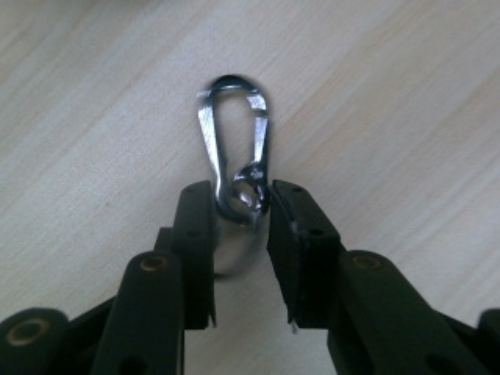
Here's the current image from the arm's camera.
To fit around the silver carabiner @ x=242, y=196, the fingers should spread 20mm.
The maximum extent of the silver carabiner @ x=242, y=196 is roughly 50mm.
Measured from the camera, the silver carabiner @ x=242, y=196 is 117mm away.
